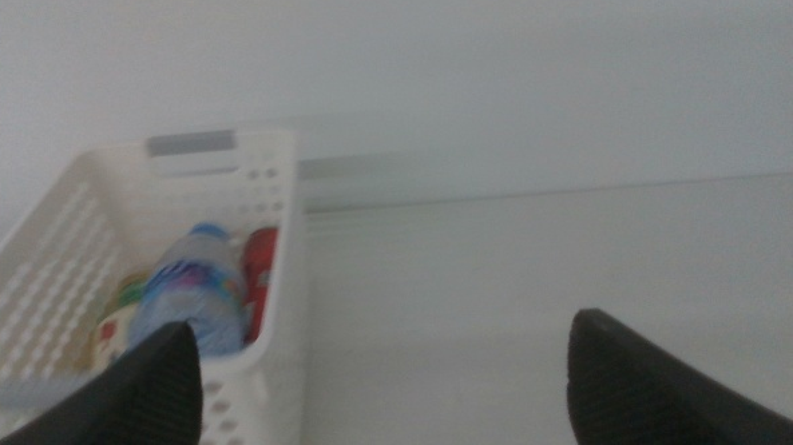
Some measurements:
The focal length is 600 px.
Input: Which of these is nearer to the robot's fingertips: the dustbin @ [278, 271] or the yellow tea bottle @ [118, 332]? Use a full sentence.
Output: The fingertips lie closer to one of the dustbin @ [278, 271] and the yellow tea bottle @ [118, 332]: the dustbin.
